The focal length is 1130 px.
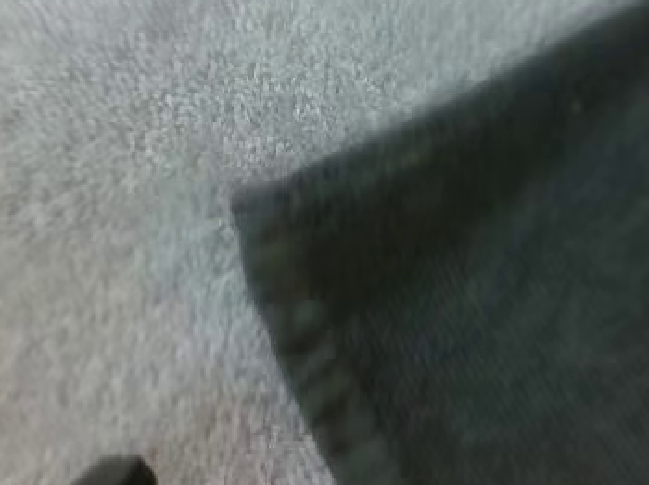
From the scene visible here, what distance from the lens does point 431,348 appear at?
226 mm

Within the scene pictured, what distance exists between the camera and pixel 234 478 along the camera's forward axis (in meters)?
0.243

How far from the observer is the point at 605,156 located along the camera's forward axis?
0.769 ft

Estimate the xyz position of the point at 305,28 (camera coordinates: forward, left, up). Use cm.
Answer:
(26.7, 0.5, 5.1)

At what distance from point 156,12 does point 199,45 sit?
0.013 m

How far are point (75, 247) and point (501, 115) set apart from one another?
0.099 m

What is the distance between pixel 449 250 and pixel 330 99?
0.052 metres

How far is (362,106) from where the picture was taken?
0.263 metres

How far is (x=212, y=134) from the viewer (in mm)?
260

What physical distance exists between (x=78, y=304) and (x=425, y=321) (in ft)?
0.253

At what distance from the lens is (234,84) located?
263mm

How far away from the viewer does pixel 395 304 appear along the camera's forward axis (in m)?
0.237

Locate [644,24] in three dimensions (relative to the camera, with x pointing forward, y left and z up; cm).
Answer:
(25.8, -7.4, 5.1)

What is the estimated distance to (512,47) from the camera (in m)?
0.267

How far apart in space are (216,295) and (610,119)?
0.309 ft

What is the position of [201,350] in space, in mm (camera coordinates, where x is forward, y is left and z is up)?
(249, 27, -24)

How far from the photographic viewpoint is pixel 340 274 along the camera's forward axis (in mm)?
249

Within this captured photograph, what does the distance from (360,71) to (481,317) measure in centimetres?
7.0
